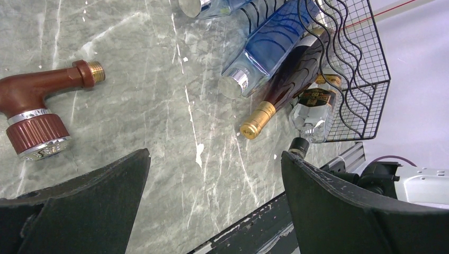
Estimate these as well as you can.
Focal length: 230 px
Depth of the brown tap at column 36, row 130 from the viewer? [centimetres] 17.8 cm
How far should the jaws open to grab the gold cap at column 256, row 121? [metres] 0.025 m
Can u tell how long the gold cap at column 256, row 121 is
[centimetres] 6.7 cm
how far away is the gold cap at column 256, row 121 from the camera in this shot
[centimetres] 33.9 cm
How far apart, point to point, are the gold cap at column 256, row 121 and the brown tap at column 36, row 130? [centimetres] 25.3 cm
